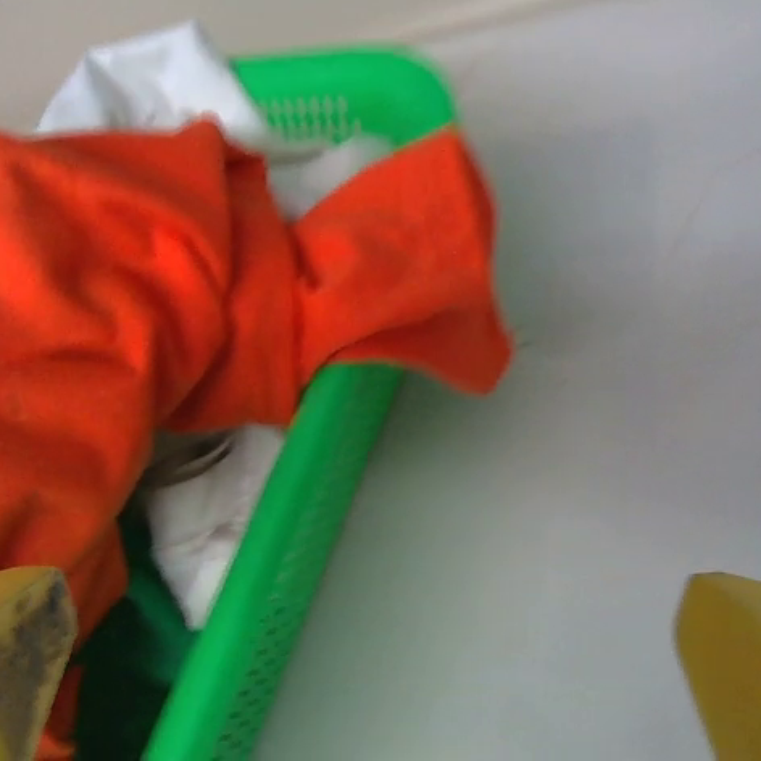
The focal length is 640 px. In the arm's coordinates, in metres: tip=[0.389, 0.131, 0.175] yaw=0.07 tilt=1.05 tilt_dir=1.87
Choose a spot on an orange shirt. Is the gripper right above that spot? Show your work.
Orange shirt: at (29, 310)
Spot straight below the gripper: (538, 688)
Error right in the image ≈ -0.092 m
Error up in the image ≈ 0.076 m
Image right, in the arm's axes = (cos(yaw), sin(yaw)) = (cos(0.07), sin(0.07)) = (0.998, 0.070)
Image up, in the arm's axes = (-sin(yaw), cos(yaw)) = (-0.070, 0.998)
Move = error right * image right + error up * image up = -0.092 * (0.998, 0.070) + 0.076 * (-0.070, 0.998) = (-0.097, 0.069) m
Goal = tip + move = (0.389, 0.131) + (-0.097, 0.069) = (0.292, 0.200) m
Length of the move = sqrt((-0.097)^2 + 0.069^2) = 0.119 m
Lined up (within 0.02 m)? 0.119 >= 0.02, so no
